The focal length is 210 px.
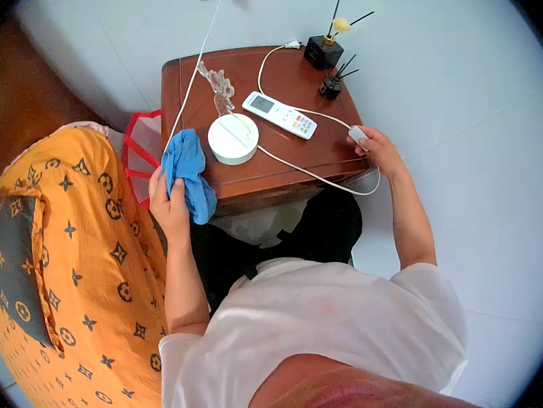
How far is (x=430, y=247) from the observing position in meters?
0.317

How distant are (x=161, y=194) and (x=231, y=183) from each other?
14.9cm

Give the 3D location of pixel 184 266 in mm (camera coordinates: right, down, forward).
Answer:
(-148, 108, 325)

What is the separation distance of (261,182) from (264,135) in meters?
0.105

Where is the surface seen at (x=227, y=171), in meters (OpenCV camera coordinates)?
(-0.089, -0.067, 0.415)

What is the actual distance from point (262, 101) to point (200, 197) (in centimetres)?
25.1

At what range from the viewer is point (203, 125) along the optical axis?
39.8 cm

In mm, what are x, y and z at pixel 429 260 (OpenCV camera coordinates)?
(312, 109, 311)

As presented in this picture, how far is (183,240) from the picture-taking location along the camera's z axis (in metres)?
0.314

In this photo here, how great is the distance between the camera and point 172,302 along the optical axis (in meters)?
0.320

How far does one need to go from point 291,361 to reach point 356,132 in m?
0.422

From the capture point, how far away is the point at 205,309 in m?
0.376

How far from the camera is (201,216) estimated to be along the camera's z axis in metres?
0.331

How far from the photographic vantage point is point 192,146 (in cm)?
33.2

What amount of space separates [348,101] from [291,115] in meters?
0.191

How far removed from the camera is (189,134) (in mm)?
337

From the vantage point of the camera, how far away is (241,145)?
373mm

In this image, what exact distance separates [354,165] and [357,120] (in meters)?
0.118
